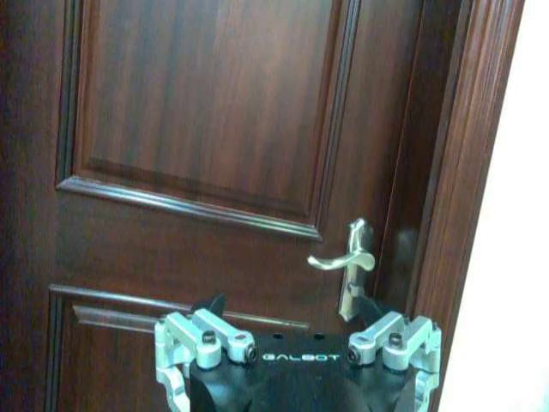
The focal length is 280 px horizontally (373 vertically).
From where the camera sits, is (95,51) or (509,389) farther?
(509,389)

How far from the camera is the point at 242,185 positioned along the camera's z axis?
0.478 metres

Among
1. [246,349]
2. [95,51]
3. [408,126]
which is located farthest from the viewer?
[408,126]

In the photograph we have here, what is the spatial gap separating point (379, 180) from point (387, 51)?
0.166 metres

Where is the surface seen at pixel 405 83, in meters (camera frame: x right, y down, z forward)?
(0.224, -0.164, 0.483)

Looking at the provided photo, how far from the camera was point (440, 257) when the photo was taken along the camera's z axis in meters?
0.406

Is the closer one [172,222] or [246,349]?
[246,349]

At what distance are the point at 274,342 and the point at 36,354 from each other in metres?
0.515

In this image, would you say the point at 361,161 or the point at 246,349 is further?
the point at 361,161

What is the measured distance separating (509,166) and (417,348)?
0.414 meters

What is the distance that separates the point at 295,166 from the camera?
0.486 meters

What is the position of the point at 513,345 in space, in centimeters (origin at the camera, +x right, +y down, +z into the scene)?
(39.7, 17.1, 46.3)

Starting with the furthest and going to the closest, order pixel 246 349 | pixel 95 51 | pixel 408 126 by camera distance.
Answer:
1. pixel 408 126
2. pixel 95 51
3. pixel 246 349

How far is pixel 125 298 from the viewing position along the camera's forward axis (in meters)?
0.470

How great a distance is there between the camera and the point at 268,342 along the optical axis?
0.150 meters

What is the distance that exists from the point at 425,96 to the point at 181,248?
44.2 cm

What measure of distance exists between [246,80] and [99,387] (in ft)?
1.533

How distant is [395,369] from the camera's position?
13.5cm

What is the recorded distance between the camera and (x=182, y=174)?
460 mm

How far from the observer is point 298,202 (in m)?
0.498

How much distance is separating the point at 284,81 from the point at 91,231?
36.2cm

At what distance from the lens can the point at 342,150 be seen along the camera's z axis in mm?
490

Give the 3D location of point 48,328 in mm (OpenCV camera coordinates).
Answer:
(-373, 146, 457)
